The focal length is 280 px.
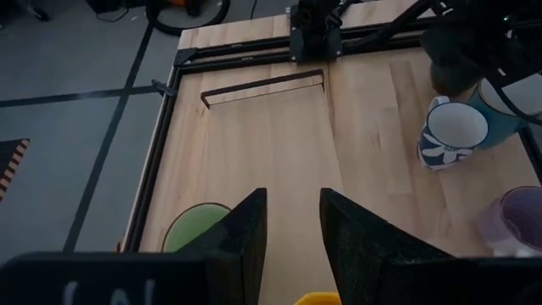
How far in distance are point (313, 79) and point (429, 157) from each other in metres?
0.309

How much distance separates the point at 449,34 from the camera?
1.271 feet

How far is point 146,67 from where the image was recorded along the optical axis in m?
2.077

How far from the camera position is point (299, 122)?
23.63 inches

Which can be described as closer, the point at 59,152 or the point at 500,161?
the point at 500,161

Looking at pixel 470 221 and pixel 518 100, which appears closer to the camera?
pixel 518 100

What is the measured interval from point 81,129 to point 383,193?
2.094 metres

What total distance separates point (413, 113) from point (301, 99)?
0.781 feet

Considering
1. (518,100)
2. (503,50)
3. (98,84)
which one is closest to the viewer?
(503,50)

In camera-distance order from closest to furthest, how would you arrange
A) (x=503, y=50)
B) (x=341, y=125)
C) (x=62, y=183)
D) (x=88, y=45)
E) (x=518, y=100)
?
(x=503, y=50)
(x=518, y=100)
(x=341, y=125)
(x=62, y=183)
(x=88, y=45)

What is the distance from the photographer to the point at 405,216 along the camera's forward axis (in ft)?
1.555

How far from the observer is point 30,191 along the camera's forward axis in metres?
1.717

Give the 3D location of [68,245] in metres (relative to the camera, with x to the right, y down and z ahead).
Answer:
(-1.122, 0.495, 1.484)

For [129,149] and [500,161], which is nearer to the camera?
[500,161]

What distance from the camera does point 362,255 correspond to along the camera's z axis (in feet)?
0.227

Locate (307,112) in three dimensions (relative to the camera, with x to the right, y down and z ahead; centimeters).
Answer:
(7.7, -9.4, 60.8)

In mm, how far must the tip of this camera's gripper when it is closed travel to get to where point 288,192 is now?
426

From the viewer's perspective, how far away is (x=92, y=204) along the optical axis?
1.573 m

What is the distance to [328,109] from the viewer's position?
602mm

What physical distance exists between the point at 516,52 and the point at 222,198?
0.521m

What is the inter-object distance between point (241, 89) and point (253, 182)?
246mm

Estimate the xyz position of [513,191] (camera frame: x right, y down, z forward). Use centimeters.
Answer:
(32.5, 5.0, 36.7)

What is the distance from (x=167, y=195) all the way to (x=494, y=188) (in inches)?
24.34

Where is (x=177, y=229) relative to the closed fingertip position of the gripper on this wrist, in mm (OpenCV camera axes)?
(-108, 57, 169)

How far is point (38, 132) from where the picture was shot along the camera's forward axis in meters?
1.975

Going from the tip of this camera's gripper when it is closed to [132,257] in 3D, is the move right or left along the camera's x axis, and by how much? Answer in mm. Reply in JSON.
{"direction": "left", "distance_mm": 28}

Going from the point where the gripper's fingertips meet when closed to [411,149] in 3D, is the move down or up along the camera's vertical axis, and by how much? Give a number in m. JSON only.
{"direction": "up", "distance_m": 0.029}
